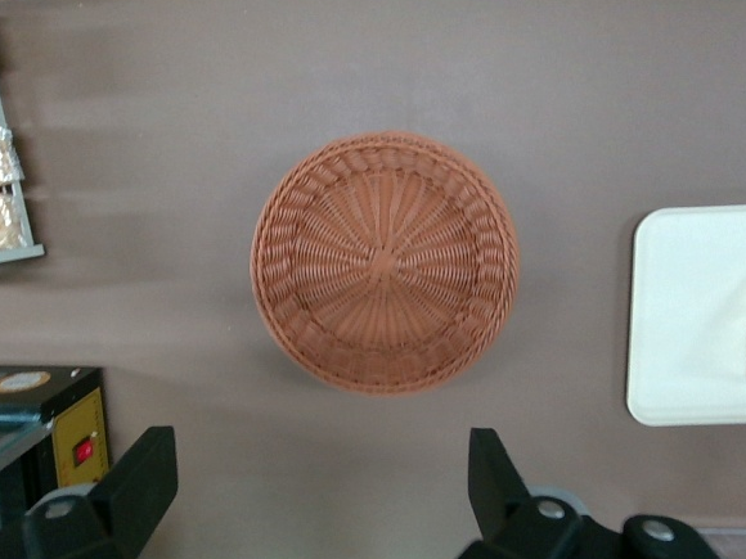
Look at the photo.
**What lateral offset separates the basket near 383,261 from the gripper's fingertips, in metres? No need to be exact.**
Roughly 0.04m to the right.

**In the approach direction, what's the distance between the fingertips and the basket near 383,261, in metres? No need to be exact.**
Something like 0.43m.

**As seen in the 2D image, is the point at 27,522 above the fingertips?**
No.

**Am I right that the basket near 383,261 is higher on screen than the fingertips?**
Yes.

